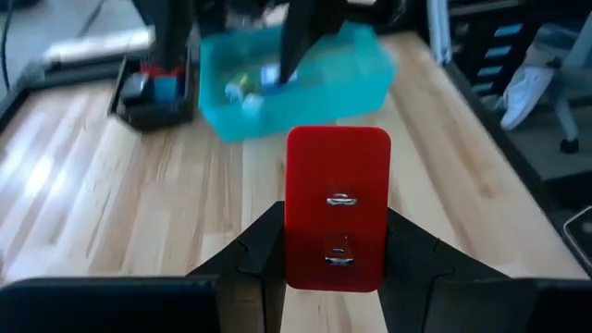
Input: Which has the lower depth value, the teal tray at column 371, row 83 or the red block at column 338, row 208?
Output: red block
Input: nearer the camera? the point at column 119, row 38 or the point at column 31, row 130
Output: point at column 31, row 130
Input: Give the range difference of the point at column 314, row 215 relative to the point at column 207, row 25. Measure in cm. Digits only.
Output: -41.7
